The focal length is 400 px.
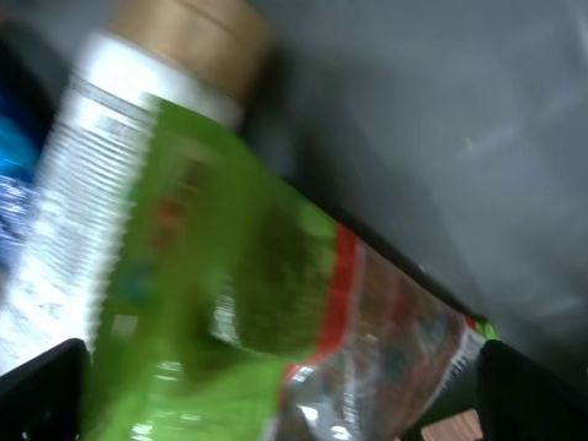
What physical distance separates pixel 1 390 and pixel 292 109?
131mm

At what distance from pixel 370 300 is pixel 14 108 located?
0.493 feet

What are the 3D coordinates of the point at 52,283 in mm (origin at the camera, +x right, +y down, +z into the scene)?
(-79, 21, 125)

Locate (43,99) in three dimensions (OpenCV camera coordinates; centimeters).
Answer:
(-10.6, -5.1, 16.3)

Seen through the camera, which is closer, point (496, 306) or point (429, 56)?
point (429, 56)

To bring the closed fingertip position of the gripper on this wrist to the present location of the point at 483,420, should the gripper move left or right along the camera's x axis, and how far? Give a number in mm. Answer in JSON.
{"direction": "right", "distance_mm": 47}

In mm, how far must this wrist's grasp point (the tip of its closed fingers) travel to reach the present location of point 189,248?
35

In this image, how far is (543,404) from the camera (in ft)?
0.232

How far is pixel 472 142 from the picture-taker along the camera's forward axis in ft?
0.533

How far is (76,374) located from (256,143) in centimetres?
10.9

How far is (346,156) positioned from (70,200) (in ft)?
0.343

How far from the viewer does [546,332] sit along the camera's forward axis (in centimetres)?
18.1

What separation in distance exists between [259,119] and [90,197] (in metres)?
0.075

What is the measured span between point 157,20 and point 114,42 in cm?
1.5

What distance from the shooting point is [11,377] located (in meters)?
0.072

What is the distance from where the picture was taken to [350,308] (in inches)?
5.33

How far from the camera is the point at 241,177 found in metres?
0.111

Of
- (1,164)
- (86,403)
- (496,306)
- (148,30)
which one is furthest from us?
(496,306)

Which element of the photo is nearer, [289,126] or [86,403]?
[86,403]

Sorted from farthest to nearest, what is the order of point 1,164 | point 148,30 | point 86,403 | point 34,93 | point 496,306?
point 496,306, point 34,93, point 1,164, point 148,30, point 86,403

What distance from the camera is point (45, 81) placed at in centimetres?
16.1

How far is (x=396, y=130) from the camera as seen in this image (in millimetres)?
163

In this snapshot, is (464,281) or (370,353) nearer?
(370,353)

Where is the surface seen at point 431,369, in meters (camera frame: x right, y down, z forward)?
(0.055, 0.059, 0.159)

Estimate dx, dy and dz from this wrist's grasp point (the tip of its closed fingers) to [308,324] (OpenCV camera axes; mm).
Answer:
(9, -2, 29)

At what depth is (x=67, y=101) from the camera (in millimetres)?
164

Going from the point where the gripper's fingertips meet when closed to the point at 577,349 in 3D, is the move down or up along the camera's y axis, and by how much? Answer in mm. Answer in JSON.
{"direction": "down", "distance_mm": 22}
